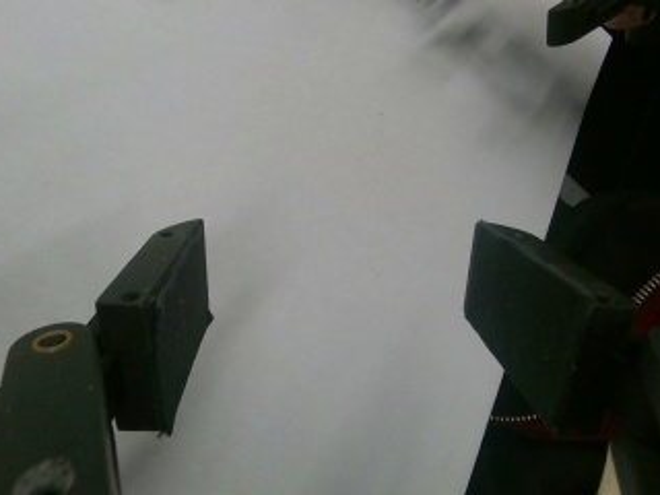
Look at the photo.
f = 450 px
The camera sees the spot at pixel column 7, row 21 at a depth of 159 mm.
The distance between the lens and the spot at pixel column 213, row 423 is 133 mm.
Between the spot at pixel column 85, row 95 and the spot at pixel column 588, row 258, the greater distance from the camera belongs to the spot at pixel column 588, row 258.
